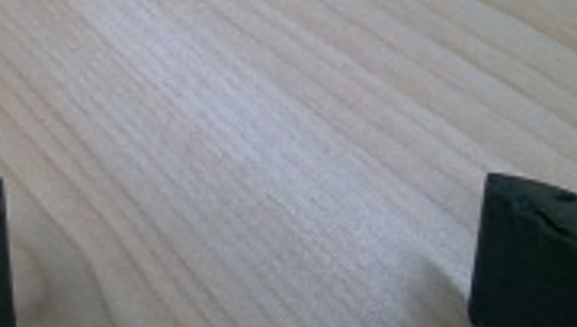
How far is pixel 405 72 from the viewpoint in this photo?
132 millimetres

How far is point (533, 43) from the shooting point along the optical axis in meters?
0.14

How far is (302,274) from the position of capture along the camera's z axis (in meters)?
0.11

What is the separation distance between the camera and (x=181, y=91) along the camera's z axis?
123mm

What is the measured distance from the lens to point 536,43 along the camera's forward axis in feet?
0.46

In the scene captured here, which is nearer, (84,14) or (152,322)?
(152,322)

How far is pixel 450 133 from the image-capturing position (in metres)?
0.13

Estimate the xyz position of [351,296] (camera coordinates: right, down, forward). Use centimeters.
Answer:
(0.9, 2.0, 10.9)

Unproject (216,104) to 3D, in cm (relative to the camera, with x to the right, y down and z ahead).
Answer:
(-1.3, -1.0, 12.3)

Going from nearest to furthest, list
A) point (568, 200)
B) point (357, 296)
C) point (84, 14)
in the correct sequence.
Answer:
point (568, 200)
point (357, 296)
point (84, 14)

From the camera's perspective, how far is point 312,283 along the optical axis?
0.11m

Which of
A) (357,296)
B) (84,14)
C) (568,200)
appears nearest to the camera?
(568,200)

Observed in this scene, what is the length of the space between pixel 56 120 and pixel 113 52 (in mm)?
17

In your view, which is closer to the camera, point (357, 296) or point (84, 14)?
point (357, 296)

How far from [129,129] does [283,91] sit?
28mm

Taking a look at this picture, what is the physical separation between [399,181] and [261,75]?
31 millimetres

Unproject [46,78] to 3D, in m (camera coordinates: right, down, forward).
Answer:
(-0.044, -0.015, 0.121)

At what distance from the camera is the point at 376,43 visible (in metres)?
0.13

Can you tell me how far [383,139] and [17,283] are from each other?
65 millimetres

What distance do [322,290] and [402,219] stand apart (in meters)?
0.02

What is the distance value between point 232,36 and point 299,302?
5.2cm

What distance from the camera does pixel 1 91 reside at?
0.389 feet

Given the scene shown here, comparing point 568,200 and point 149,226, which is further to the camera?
point 149,226
